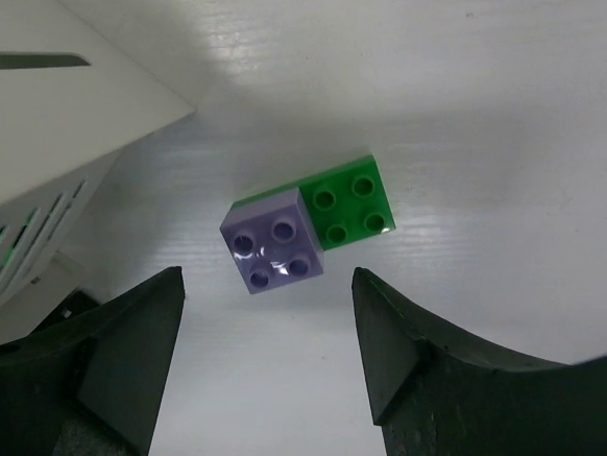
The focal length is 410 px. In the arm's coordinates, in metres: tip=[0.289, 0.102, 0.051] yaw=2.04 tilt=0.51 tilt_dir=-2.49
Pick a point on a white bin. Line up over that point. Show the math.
White bin: pixel (34, 114)
Where the gripper would land: (268, 269)
Error right in the picture ~ -0.048 m
Error up in the picture ~ 0.061 m
Picture right, in the arm's axes = (cos(yaw), sin(yaw)) = (cos(2.04), sin(2.04)) = (-0.452, 0.892)
Picture up, in the arm's axes = (-sin(yaw), cos(yaw)) = (-0.892, -0.452)
Move = error right * picture right + error up * picture up = -0.048 * (-0.452, 0.892) + 0.061 * (-0.892, -0.452) = (-0.033, -0.070) m
New position = tip + move = (0.289, 0.102) + (-0.033, -0.070) = (0.256, 0.032) m
Distance to move = sqrt((-0.033)**2 + (-0.070)**2) = 0.077 m
Lined up before the move (within 0.02 m)? 0.077 >= 0.02, so no
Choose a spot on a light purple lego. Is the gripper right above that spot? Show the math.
Light purple lego: pixel (273, 248)
Where the gripper would land: (268, 269)
Error right in the picture ~ 0.001 m
Error up in the picture ~ 0.007 m
Picture right, in the arm's axes = (cos(yaw), sin(yaw)) = (cos(2.04), sin(2.04)) = (-0.452, 0.892)
Picture up, in the arm's axes = (-sin(yaw), cos(yaw)) = (-0.892, -0.452)
Move = error right * picture right + error up * picture up = 0.001 * (-0.452, 0.892) + 0.007 * (-0.892, -0.452) = (-0.007, -0.002) m
New position = tip + move = (0.289, 0.102) + (-0.007, -0.002) = (0.282, 0.100) m
Distance to move = sqrt((-0.007)**2 + (-0.002)**2) = 0.007 m
Lined up (within 0.02 m)? 0.007 < 0.02, so yes
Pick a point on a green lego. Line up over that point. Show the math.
Green lego: pixel (356, 200)
Where the gripper would land: (268, 269)
Error right in the picture ~ 0.032 m
Error up in the picture ~ 0.021 m
Picture right, in the arm's axes = (cos(yaw), sin(yaw)) = (cos(2.04), sin(2.04)) = (-0.452, 0.892)
Picture up, in the arm's axes = (-sin(yaw), cos(yaw)) = (-0.892, -0.452)
Move = error right * picture right + error up * picture up = 0.032 * (-0.452, 0.892) + 0.021 * (-0.892, -0.452) = (-0.033, 0.019) m
New position = tip + move = (0.289, 0.102) + (-0.033, 0.019) = (0.256, 0.121) m
Distance to move = sqrt((-0.033)**2 + 0.019**2) = 0.038 m
Lined up before the move (within 0.02 m)? 0.038 >= 0.02, so no
